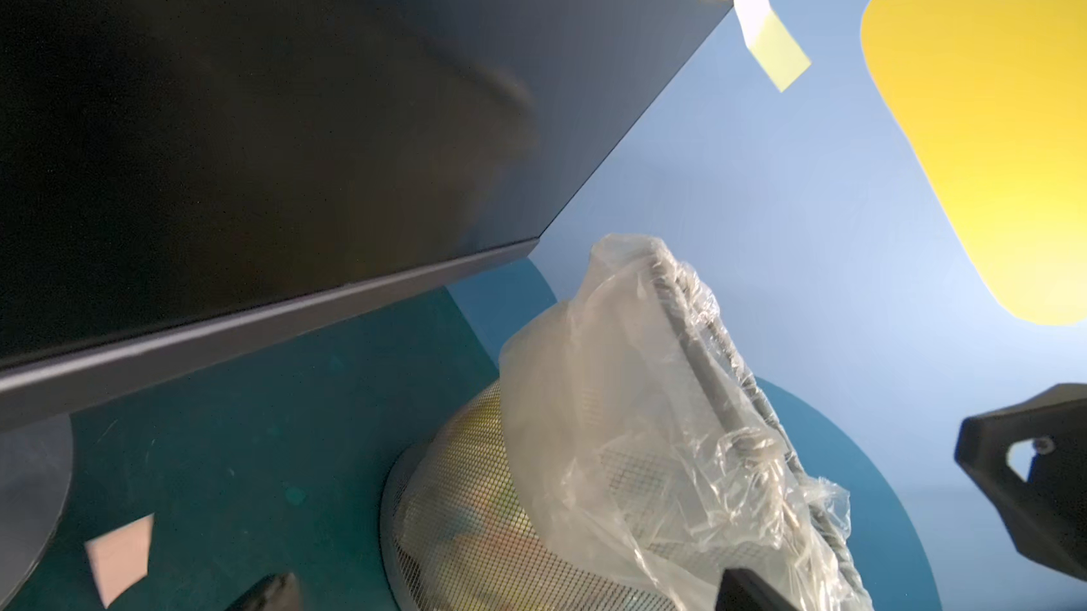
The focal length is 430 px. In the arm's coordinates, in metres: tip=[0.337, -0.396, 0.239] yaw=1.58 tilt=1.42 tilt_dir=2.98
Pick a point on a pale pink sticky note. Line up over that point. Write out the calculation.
Pale pink sticky note: at (118, 552)
Going straight down, the gripper lands: below the image
Offset right in the image ≈ -0.043 m
Offset up in the image ≈ 0.054 m
Image right, in the arm's axes = (cos(yaw), sin(yaw)) = (cos(1.58), sin(1.58)) = (-0.009, 1.000)
Image up, in the arm's axes = (-sin(yaw), cos(yaw)) = (-1.000, -0.009)
Move = offset right × image right + offset up × image up = -0.043 × (-0.009, 1.000) + 0.054 × (-1.000, -0.009) = (-0.054, -0.043) m
Target = tip + move = (0.337, -0.396) + (-0.054, -0.043) = (0.283, -0.439) m
Distance to move = √((-0.054)² + (-0.043)²) = 0.069 m
Lined up to begin with (within 0.02 m)? 0.069 ≥ 0.02, so no
